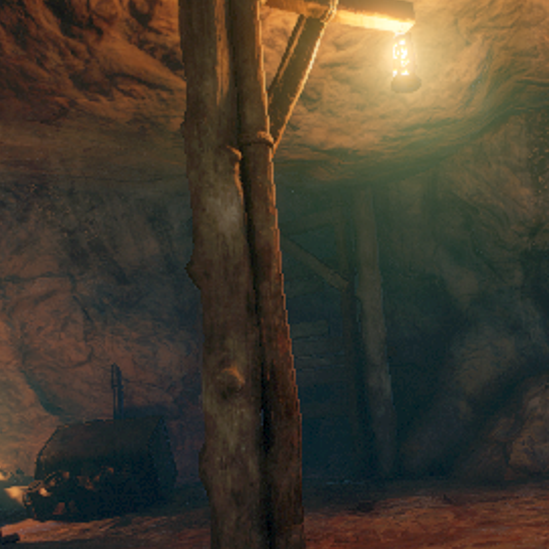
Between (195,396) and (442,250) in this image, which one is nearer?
(442,250)

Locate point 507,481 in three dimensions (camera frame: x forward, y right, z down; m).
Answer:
(7.46, 2.89, 2.58)

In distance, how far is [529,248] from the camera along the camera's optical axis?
9387 millimetres

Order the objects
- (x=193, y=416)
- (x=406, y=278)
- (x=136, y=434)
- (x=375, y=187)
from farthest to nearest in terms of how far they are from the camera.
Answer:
(x=193, y=416)
(x=406, y=278)
(x=375, y=187)
(x=136, y=434)

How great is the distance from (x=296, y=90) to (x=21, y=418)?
32.3 ft

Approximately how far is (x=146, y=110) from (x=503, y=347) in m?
6.25

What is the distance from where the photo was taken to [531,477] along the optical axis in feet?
24.6

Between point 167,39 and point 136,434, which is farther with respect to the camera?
point 136,434

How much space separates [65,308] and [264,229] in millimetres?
9376

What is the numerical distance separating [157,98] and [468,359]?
19.2 feet

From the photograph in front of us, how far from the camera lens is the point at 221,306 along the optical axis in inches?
161

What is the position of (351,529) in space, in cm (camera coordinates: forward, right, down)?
(550, 69, 226)

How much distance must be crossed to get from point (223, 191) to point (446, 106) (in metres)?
4.25

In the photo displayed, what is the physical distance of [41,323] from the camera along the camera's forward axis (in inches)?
507

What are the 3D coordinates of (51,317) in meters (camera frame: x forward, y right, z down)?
(12.90, -3.93, 0.87)

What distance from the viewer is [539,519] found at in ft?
16.5

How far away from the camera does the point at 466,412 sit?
9223mm

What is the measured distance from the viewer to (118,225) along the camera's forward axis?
40.8 feet

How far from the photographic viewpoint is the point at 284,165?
885 cm

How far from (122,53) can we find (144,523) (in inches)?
196

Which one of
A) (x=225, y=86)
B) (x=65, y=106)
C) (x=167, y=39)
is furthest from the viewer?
(x=65, y=106)

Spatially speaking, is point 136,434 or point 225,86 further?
point 136,434

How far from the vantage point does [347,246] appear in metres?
10.1
